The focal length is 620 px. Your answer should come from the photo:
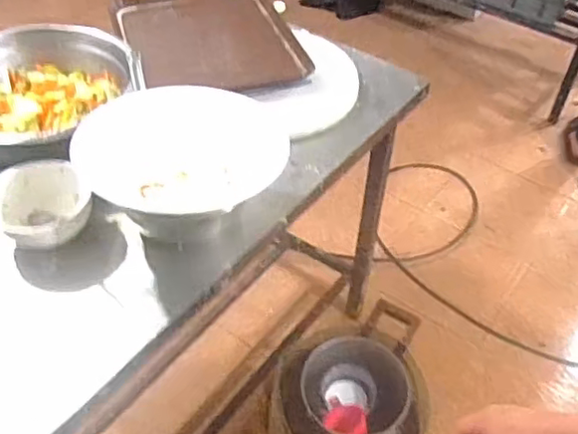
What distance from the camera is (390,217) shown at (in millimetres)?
2061

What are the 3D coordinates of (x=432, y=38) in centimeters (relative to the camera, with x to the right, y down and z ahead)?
(60.3, -74.9, 261.9)

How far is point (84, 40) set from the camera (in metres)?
1.098

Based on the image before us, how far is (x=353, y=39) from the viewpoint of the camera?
108.27 inches

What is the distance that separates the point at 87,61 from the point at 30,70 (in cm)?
11.2

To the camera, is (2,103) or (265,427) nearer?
(2,103)

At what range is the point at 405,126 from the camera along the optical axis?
92.53 inches

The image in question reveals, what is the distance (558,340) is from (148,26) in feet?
4.547

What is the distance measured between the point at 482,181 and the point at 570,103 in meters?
0.565

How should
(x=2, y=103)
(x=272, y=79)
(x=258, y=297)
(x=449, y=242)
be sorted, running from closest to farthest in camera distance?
1. (x=2, y=103)
2. (x=272, y=79)
3. (x=258, y=297)
4. (x=449, y=242)

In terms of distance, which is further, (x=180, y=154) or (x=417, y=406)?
(x=417, y=406)

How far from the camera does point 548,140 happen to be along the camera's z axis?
7.631ft

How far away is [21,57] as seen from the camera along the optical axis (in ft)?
3.556

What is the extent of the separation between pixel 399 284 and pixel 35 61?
118.9cm

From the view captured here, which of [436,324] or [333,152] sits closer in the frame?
[333,152]

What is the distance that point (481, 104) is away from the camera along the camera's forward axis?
8.164 ft

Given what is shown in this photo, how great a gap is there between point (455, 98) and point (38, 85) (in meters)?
1.789

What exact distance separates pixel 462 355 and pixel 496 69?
1402 mm

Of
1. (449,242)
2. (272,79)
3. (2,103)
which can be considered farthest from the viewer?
(449,242)

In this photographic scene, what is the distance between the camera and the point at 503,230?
1.987 m

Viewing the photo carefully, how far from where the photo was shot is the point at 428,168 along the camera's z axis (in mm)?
2204

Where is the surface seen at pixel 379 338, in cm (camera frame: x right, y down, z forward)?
(18.2, 24.4, 123.1)

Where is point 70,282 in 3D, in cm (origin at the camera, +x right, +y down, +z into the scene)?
(-30.8, 9.2, 87.9)
